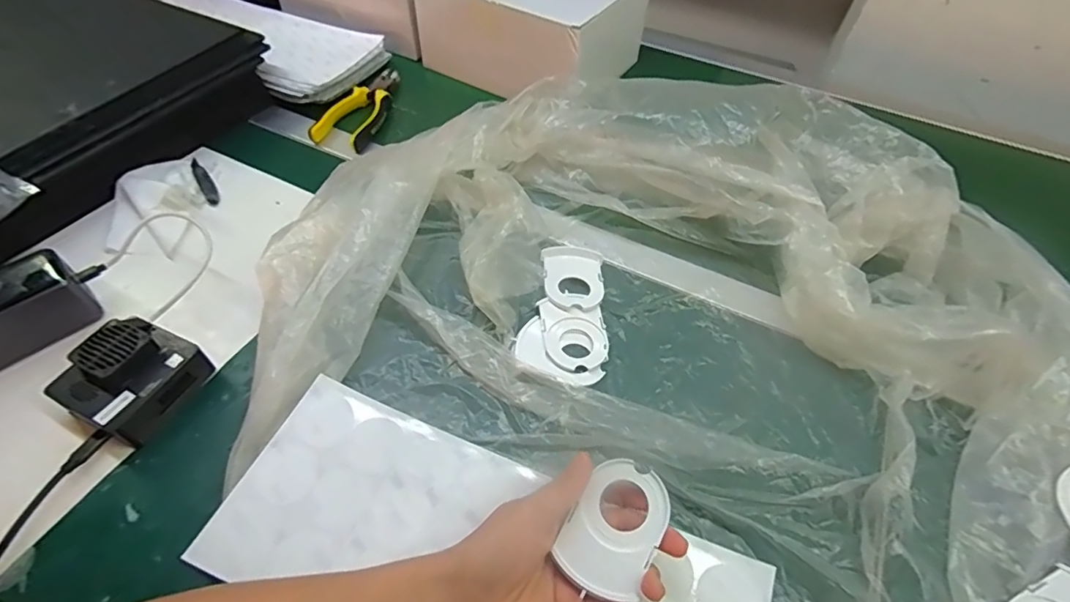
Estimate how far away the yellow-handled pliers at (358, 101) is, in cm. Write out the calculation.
Edges: (392, 68), (318, 144)
Physical span parallel to the image plane ≈ 13.2 cm
Span in the image = √((392 - 318)² + (144 - 68)²) = 106 px
Focal length ≈ 520 px
Depth = focal length · physical span / span in the image = 520 · 13.2 / 106 = 64.8 cm
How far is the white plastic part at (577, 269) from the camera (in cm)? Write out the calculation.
Edges: (566, 245), (566, 309)
Physical span parallel to the image plane ≈ 5.9 cm
Span in the image = 309 - 245 = 64 px
Depth = focal length · physical span / span in the image = 520 · 5.9 / 64 = 47.9 cm
